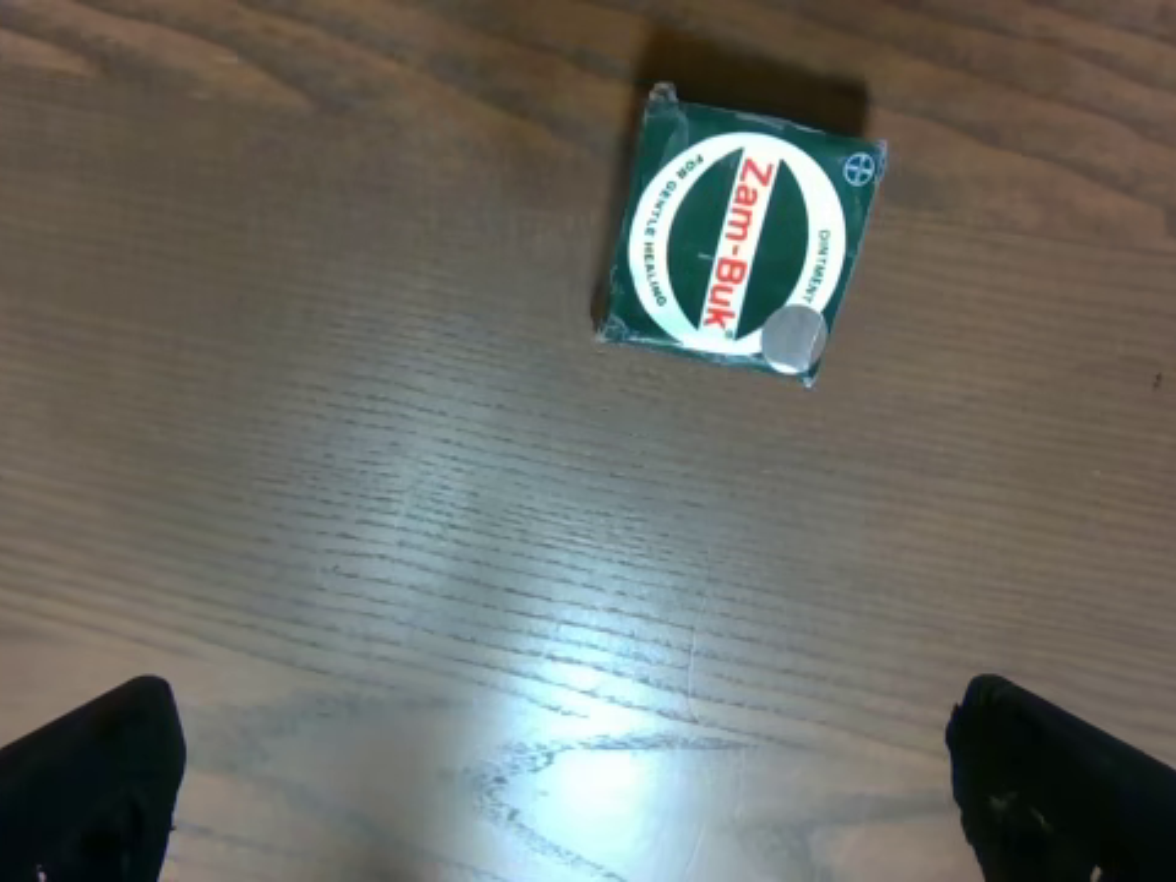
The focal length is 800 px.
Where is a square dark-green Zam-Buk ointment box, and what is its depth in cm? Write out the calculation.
Location: (750, 199)
Edge pixels: (704, 356), (769, 117)
Size in pixels = √((769 - 704)² + (356 - 117)²) = 248 px
True size ≈ 6.1 cm
Distance = focal length · true size / size in pixels = 800 · 6.1 / 248 = 19.7 cm
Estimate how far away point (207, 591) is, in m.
0.262
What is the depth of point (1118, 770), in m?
0.069
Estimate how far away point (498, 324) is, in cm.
23.5
